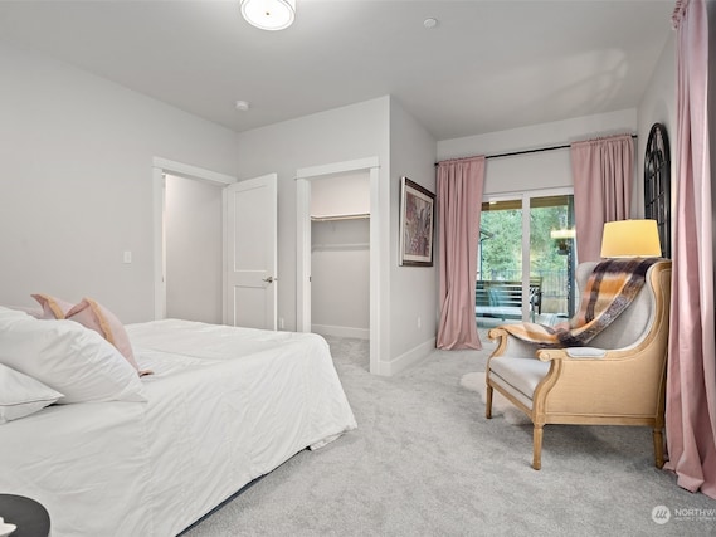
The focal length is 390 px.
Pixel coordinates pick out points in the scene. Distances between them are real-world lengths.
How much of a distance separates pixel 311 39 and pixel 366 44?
15.9 inches

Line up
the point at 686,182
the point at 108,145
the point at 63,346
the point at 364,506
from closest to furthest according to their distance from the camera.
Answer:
the point at 63,346, the point at 364,506, the point at 686,182, the point at 108,145

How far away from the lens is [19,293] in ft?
8.78

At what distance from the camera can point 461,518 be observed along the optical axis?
159cm

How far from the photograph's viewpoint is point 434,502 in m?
1.69

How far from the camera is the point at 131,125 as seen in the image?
3.42 m

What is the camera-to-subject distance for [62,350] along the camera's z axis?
1.13 meters

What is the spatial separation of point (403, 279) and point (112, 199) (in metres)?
2.78

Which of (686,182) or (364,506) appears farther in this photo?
(686,182)

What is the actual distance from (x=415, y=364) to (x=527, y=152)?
2.74 metres

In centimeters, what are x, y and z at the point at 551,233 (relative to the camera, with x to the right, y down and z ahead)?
(225, -41, 462)

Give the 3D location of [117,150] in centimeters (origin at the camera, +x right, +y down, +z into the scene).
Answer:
(-210, -103, 331)

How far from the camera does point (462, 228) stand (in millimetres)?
4819

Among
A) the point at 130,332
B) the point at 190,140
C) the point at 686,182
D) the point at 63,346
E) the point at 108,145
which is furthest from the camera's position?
the point at 190,140

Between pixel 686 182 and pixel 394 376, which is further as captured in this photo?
pixel 394 376

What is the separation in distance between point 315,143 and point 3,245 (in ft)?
8.94

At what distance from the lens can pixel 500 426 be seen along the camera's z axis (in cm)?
250

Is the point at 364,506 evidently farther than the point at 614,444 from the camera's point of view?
No

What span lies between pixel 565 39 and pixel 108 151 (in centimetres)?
368

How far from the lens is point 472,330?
15.7 feet

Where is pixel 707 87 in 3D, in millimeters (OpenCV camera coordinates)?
(1634, -848, 1889)

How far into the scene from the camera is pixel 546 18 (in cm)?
256

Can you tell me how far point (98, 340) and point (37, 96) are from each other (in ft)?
8.71
